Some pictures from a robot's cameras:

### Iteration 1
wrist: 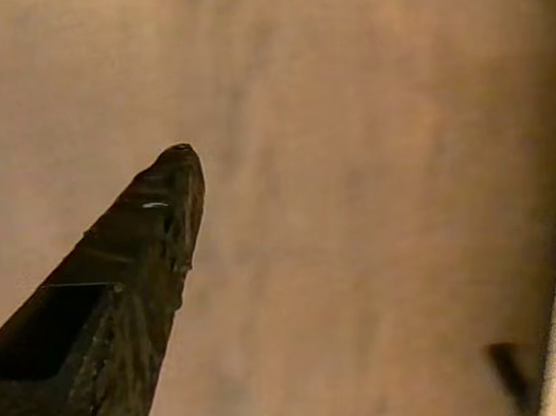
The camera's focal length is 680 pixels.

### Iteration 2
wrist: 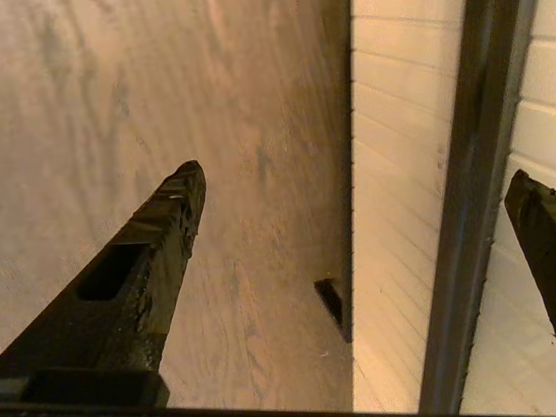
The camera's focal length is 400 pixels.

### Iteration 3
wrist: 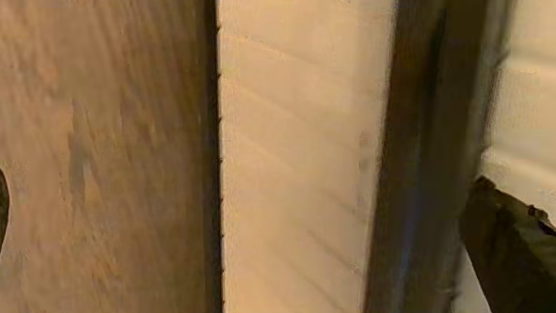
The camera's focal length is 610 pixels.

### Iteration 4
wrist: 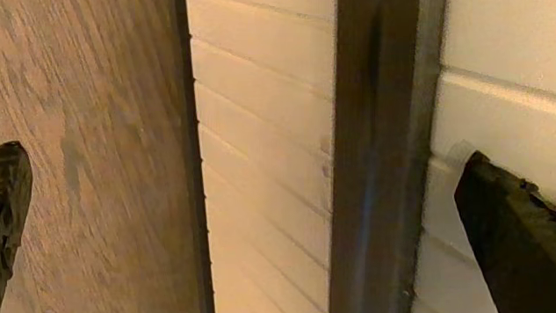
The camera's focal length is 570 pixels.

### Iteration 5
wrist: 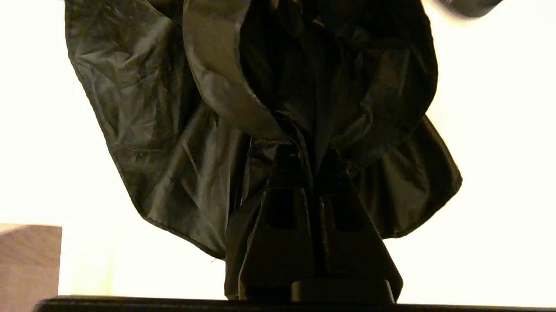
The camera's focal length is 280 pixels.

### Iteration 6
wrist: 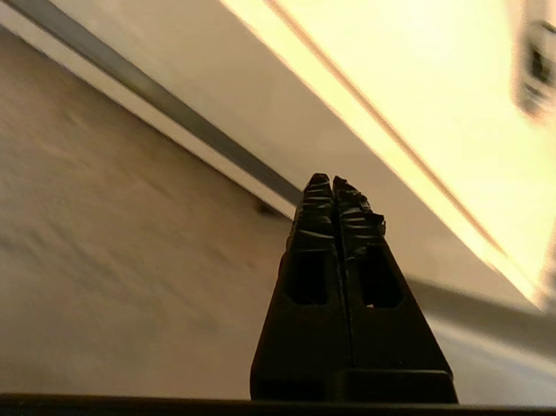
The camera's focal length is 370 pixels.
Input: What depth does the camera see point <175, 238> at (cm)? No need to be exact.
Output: approximately 59 centimetres
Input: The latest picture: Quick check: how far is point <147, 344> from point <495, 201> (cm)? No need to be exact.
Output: approximately 51 centimetres
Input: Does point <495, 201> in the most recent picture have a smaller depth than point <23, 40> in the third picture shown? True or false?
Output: true
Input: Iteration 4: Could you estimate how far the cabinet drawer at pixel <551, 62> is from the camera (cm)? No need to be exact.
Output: approximately 11 centimetres
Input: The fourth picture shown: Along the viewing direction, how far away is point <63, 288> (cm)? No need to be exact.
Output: approximately 41 centimetres
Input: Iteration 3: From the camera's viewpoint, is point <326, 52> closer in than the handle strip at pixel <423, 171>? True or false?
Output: false
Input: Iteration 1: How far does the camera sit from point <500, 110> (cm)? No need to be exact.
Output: approximately 47 centimetres
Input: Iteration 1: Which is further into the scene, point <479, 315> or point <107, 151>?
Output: point <479, 315>
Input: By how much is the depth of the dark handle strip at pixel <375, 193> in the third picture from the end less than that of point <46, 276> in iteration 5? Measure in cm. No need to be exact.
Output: 49 centimetres
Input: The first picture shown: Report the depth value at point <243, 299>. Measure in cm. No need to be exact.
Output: approximately 51 centimetres
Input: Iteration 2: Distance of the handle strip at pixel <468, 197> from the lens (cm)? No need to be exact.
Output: approximately 17 centimetres
